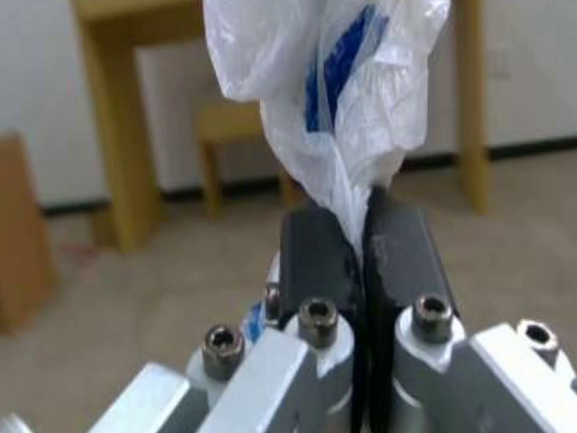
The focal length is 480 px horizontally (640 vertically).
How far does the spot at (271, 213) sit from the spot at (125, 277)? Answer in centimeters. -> 64.7
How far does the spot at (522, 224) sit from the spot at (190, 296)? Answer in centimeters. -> 114.8
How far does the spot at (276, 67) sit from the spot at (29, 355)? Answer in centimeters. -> 166.9
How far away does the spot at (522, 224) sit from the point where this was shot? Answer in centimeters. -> 157.5
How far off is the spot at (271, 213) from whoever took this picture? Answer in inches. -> 83.5
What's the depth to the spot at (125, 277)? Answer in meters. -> 1.874
